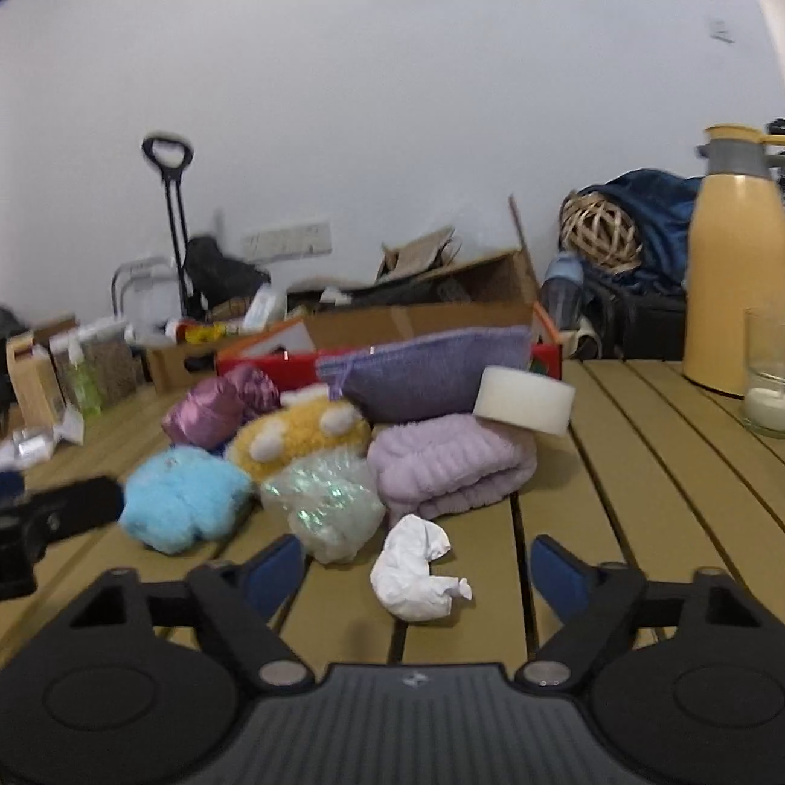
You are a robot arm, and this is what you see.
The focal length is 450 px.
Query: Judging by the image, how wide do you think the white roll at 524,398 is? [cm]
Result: Roughly 3.2 cm.
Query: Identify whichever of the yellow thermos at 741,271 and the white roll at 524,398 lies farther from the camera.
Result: The yellow thermos.
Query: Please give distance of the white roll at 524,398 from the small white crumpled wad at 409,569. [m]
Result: Roughly 0.120 m.
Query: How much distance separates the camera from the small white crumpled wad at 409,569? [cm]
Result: Roughly 20.0 cm.
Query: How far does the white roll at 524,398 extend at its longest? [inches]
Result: Roughly 2.2 in.
